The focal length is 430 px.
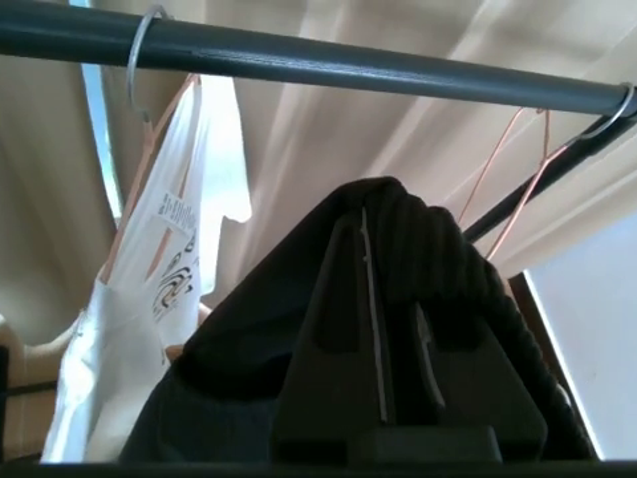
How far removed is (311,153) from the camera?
29.79 inches

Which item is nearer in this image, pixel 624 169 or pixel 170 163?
pixel 170 163

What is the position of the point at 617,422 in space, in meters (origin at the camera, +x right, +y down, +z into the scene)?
(0.934, 0.573, 1.268)

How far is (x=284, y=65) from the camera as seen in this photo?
186 millimetres

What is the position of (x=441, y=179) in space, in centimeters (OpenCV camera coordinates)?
(25.3, -12.2, 86.3)

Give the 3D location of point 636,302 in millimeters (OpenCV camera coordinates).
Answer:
(951, 188, 1212)

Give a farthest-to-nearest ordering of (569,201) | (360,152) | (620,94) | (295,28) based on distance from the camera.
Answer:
(569,201)
(360,152)
(295,28)
(620,94)

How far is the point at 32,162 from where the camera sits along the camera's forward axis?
1.928 ft

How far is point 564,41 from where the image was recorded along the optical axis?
0.544 m

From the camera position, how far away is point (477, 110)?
0.690m

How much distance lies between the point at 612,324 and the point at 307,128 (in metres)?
1.186

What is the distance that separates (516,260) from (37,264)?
1.419 meters

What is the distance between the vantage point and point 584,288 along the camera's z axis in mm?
1374

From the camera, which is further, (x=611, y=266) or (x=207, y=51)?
(x=611, y=266)

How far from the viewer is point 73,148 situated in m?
0.578

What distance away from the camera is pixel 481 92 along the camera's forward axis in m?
0.225

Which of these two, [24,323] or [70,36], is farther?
[24,323]

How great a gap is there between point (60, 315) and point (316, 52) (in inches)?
43.10

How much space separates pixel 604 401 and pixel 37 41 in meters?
1.646

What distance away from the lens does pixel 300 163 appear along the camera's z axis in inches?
31.33

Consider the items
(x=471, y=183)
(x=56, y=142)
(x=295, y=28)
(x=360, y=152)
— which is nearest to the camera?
(x=295, y=28)

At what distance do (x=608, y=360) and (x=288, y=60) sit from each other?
5.000 ft

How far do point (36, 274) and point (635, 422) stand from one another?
1.602m
